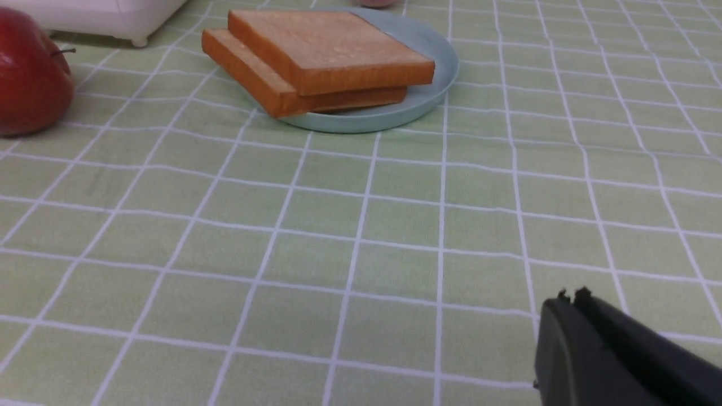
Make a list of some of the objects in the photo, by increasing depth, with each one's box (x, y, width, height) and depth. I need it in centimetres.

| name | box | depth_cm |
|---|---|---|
| red apple | [0, 7, 74, 130] | 32.4 |
| bread slice | [201, 29, 206, 89] | 33.1 |
| bread slice | [228, 10, 207, 85] | 35.7 |
| gray plate | [279, 7, 181, 127] | 40.1 |

